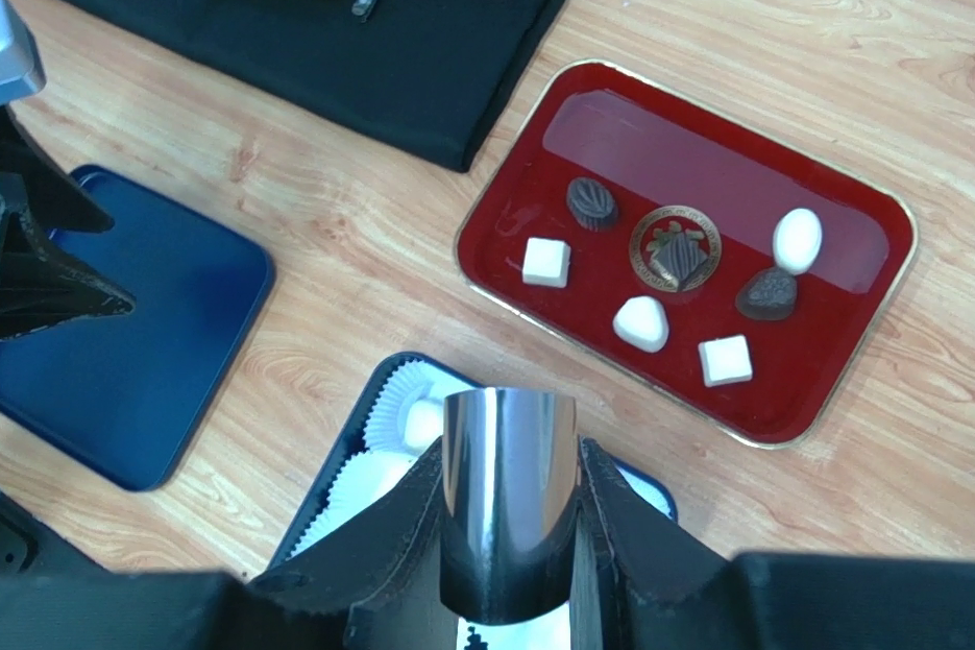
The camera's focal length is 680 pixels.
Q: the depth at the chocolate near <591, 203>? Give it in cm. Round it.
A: Roughly 41cm.
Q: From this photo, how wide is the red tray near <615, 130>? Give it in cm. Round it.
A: About 16cm across.
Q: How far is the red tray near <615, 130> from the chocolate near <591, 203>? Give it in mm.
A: Roughly 58mm.
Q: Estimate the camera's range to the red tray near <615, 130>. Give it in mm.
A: Close to 431mm.
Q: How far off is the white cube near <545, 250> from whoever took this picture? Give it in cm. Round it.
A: 41cm, roughly.
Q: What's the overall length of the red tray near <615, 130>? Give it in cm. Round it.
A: I make the red tray near <615, 130> about 24cm.
